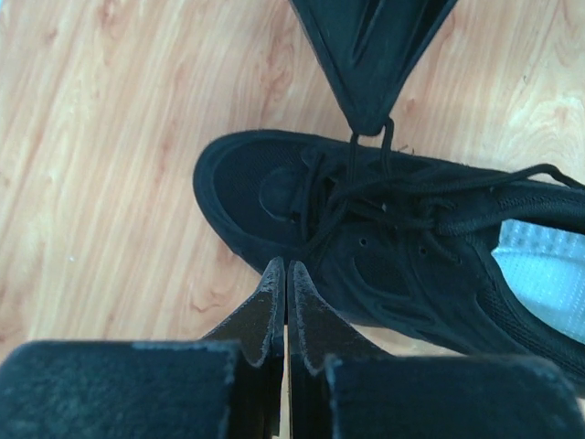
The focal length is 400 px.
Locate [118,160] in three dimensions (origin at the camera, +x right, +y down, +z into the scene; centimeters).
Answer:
(-15.0, -5.1, 33.8)

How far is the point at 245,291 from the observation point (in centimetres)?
28.5

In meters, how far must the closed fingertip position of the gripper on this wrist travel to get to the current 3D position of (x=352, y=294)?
0.062

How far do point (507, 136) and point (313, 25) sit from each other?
171mm

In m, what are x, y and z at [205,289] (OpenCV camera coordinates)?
(-0.065, 0.052, 0.295)

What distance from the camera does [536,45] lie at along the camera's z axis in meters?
0.252

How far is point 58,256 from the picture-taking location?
1.121ft

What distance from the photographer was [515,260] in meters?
0.197

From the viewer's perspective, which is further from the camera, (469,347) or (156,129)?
(156,129)

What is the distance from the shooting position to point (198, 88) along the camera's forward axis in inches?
12.79

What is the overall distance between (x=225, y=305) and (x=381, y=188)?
16.0cm

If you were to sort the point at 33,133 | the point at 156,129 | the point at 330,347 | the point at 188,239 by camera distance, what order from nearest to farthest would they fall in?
the point at 330,347 < the point at 188,239 < the point at 156,129 < the point at 33,133

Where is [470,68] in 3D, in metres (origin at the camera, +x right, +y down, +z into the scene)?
(0.118, -0.101, 0.262)

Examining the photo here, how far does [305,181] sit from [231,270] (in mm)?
114

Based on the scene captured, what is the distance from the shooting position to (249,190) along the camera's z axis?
0.728 ft

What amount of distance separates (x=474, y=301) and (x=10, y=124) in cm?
43.6

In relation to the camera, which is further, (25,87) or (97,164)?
(25,87)

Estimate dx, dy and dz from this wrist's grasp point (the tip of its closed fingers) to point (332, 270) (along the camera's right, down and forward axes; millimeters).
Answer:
(22, 7, 51)

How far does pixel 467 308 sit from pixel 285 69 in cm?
22.3

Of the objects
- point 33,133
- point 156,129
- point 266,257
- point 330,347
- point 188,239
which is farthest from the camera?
point 33,133

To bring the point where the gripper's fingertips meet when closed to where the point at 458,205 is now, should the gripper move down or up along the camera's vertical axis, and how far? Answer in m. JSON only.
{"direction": "up", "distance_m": 0.025}

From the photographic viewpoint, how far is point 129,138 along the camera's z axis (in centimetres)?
33.8

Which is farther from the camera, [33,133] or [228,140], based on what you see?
[33,133]

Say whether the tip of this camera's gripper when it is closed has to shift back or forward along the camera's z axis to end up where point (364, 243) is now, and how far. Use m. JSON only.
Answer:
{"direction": "forward", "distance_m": 0.037}

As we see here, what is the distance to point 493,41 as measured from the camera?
0.260m

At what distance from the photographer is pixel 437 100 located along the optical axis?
0.871 feet

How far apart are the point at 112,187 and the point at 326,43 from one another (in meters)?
0.256
